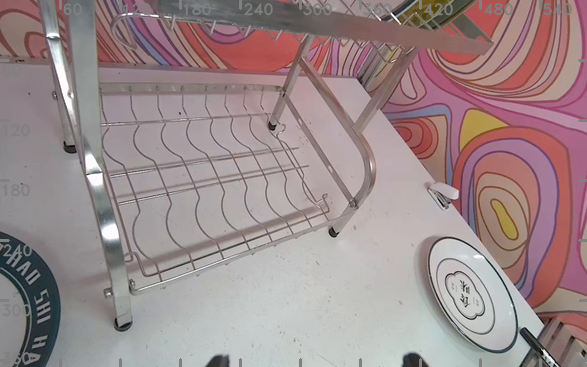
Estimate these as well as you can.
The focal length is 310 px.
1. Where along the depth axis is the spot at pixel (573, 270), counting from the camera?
59.0cm.
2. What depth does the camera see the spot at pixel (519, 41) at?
61.8cm.
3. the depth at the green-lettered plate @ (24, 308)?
30.7cm.
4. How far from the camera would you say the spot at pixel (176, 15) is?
12.2cm.
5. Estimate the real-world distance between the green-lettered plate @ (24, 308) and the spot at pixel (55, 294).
2.8cm.
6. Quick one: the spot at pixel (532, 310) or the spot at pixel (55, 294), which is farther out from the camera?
The spot at pixel (532, 310).
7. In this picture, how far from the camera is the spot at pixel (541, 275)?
63.8cm.
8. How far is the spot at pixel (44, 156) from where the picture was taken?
41.1cm.
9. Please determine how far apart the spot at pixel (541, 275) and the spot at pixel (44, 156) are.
90.0cm.
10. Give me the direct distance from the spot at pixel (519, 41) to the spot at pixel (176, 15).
73.8cm.
